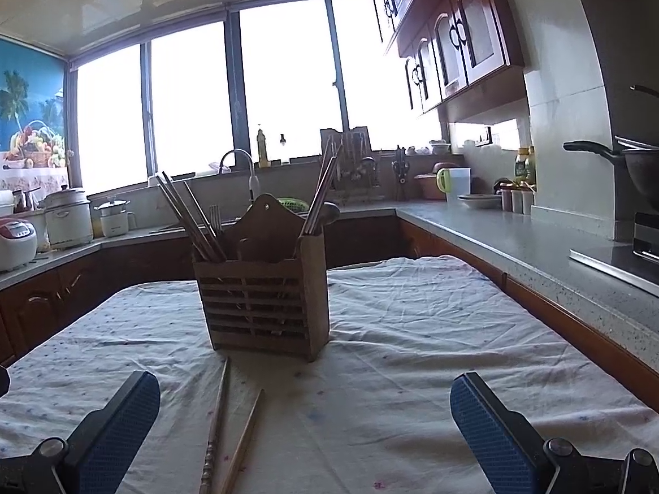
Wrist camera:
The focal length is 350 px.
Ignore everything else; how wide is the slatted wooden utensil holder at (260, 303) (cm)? about 15.7 centimetres
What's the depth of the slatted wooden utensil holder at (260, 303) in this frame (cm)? about 38.8 centimetres
